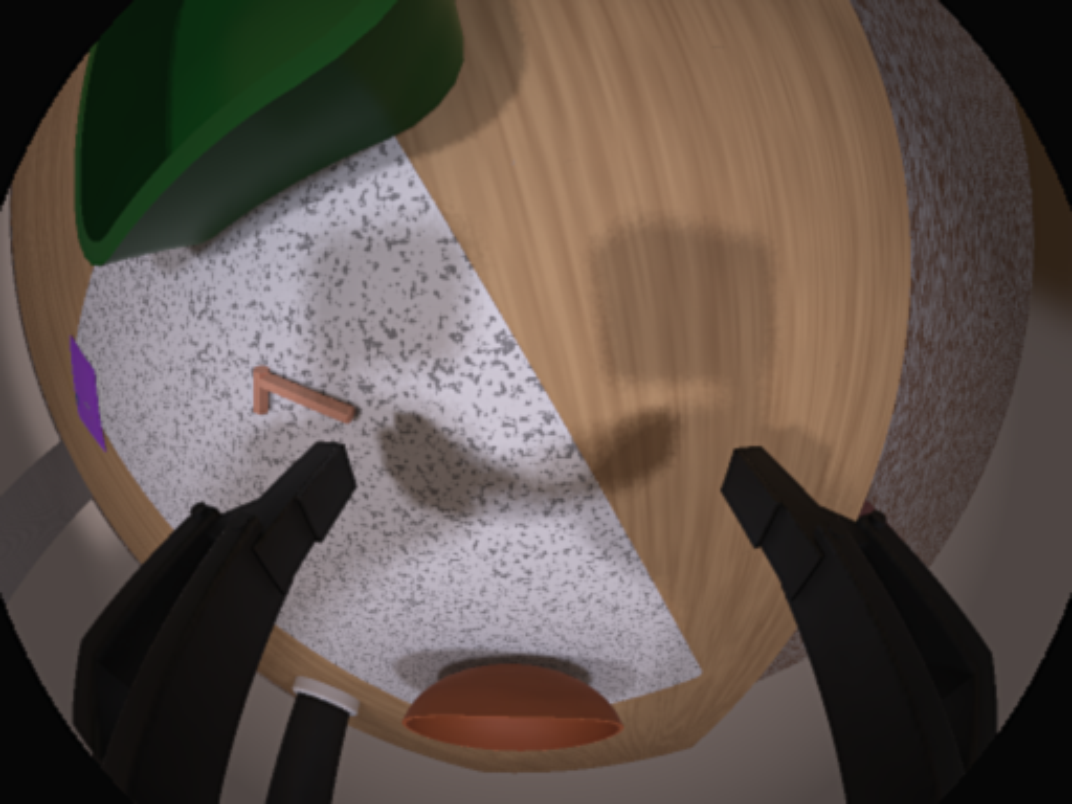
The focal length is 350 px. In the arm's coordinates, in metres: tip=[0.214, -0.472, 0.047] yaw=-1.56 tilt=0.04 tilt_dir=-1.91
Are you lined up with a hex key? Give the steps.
Hex key: pixel (296, 392)
Spot straight below the gripper: (535, 406)
Error right in the image ≈ -0.085 m
Error up in the image ≈ 0.008 m
Image right, in the arm's axes = (cos(yaw), sin(yaw)) = (cos(-1.56), sin(-1.56)) = (0.011, -1.000)
Image up, in the arm's axes = (-sin(yaw), cos(yaw)) = (1.000, 0.011)
Move = error right · image right + error up · image up = -0.085 · (0.011, -1.000) + 0.008 · (1.000, 0.011) = (0.007, 0.085) m
Target = tip + move = (0.214, -0.472) + (0.007, 0.085) = (0.221, -0.387) m
Length of the move = √(0.007² + 0.085²) = 0.085 m
Lined up (within 0.02 m)? 0.085 ≥ 0.02, so no
